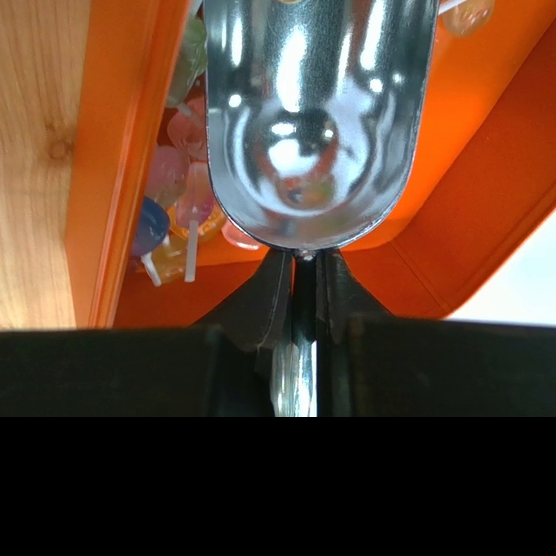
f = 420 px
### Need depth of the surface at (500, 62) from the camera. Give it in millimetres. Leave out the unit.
184

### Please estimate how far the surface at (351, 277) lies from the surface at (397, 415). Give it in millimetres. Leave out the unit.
74

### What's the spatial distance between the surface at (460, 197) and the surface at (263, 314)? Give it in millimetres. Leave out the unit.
174

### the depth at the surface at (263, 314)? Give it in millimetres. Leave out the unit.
81

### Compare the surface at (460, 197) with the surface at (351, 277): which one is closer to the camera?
surface at (351, 277)

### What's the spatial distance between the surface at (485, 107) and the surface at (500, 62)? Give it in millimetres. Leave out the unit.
23

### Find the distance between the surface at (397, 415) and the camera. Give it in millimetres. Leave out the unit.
29

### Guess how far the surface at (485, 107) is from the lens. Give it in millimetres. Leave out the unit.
200

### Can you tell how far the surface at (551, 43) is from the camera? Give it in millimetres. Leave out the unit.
178

